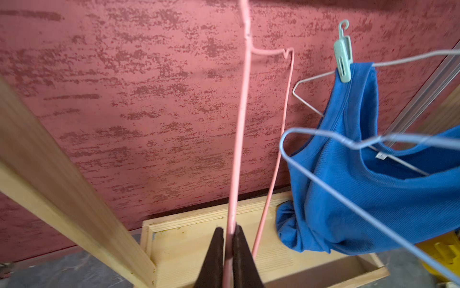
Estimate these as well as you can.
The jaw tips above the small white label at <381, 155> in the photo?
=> No.
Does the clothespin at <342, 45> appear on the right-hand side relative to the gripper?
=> Yes.
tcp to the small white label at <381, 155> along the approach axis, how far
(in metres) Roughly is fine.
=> 0.15m.
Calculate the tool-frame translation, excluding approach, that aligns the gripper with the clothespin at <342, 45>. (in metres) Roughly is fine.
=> Right by 0.16m and up by 0.10m.
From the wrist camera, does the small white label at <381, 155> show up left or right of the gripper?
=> Right.
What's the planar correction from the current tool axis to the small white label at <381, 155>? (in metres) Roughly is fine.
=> Right by 0.24m and down by 0.04m.
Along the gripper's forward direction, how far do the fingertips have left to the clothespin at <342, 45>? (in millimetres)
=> 197mm.
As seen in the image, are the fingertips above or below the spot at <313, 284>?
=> Above.
